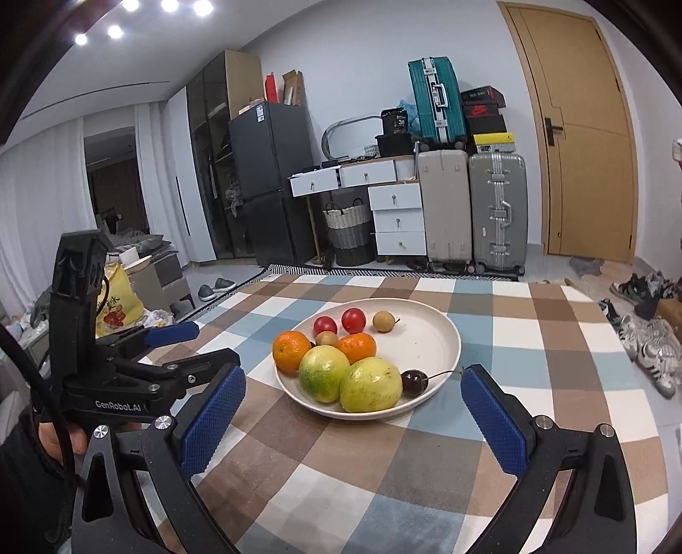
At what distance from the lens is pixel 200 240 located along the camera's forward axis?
3524 mm

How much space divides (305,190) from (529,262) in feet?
7.55

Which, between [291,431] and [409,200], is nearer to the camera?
[291,431]

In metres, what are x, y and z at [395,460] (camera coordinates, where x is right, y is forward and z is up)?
(0.034, 0.181, -0.135)

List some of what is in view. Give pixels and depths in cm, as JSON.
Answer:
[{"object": "plate", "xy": [426, 337], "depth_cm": 32.2}, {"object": "dark cherry", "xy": [413, 382], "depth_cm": 23.0}]

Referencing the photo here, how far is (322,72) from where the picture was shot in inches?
82.58

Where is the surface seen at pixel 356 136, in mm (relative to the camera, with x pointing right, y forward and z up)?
(25, 2412, 1678)

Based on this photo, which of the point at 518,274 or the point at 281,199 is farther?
the point at 281,199

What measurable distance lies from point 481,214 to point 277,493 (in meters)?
2.13

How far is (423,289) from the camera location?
46.3 centimetres

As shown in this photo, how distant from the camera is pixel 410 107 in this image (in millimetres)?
1833

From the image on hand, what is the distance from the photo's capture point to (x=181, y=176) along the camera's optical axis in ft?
10.15

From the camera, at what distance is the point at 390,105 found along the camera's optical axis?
206.1 centimetres

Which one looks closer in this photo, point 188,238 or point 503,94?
point 503,94

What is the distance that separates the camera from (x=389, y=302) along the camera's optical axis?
14.98 inches

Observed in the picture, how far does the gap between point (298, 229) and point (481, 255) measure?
1.82 meters

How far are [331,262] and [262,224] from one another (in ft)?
3.04

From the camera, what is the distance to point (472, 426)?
0.19m
